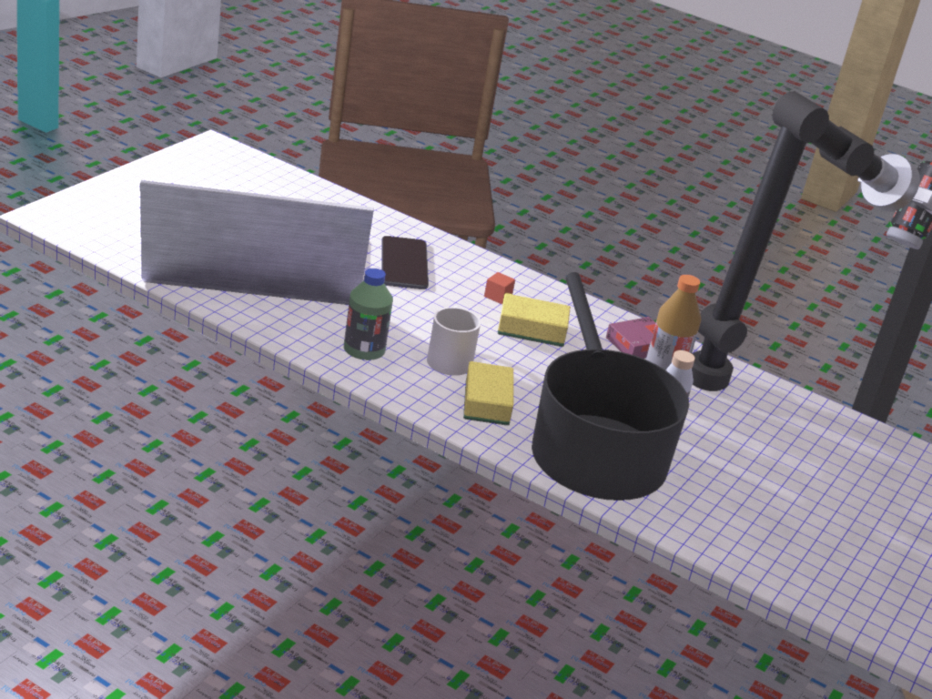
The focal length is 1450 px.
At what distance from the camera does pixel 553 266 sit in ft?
14.40

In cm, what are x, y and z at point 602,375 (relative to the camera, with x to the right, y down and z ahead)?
(19.6, 3.7, 207.5)

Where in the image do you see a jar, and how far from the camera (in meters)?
(913, 216), 2.267 meters

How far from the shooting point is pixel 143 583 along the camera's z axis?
9.722 ft

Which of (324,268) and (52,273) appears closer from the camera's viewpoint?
(324,268)

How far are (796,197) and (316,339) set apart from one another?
3270mm

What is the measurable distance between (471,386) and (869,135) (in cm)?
333.6

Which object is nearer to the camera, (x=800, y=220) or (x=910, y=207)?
(x=910, y=207)

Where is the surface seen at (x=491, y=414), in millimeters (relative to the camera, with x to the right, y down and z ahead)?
(35, 92, 2052)

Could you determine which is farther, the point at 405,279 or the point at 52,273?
the point at 52,273

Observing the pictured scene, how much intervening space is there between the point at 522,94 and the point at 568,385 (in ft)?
11.79

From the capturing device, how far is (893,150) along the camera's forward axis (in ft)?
18.42

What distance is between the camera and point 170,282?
223.7 cm

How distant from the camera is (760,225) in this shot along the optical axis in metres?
2.10

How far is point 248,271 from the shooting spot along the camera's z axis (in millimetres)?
2215

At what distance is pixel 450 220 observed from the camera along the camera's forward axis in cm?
352.4

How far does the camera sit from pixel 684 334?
2115 millimetres

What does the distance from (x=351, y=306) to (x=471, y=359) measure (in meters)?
0.20

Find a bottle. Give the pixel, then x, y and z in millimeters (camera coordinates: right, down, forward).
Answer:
(369, 317), at (-141, -47, 2109)
